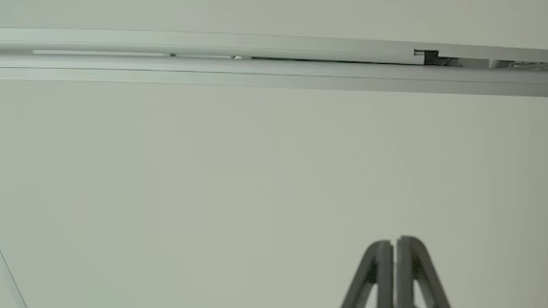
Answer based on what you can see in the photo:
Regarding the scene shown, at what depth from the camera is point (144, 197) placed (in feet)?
2.805

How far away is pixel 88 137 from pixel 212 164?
194mm

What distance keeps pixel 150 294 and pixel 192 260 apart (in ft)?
0.390

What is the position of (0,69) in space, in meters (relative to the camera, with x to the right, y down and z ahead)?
(-0.391, -0.119, 0.817)

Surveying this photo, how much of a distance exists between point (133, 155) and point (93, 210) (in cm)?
13.6

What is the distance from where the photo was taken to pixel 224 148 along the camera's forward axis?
2.587 ft

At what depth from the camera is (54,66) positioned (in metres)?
0.798

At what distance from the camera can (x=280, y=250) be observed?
32.78 inches

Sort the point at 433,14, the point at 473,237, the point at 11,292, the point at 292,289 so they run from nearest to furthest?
the point at 433,14 < the point at 473,237 < the point at 292,289 < the point at 11,292

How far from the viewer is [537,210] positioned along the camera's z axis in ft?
2.235

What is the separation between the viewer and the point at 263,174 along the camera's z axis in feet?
2.586

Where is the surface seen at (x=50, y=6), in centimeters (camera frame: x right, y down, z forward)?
(-30.4, -20.3, 77.6)

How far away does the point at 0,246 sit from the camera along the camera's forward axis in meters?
0.948

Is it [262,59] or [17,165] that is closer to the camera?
[262,59]

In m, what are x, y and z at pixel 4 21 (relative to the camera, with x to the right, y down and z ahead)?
(-0.374, -0.184, 0.800)

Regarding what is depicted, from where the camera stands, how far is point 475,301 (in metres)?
0.770

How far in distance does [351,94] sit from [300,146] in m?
0.116

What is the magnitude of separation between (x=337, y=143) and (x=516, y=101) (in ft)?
0.911

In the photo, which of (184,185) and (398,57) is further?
(184,185)

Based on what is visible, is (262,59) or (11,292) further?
(11,292)

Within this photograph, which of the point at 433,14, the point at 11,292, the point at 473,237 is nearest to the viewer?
the point at 433,14

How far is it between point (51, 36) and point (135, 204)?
27.4 cm

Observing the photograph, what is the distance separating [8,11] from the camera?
0.793m
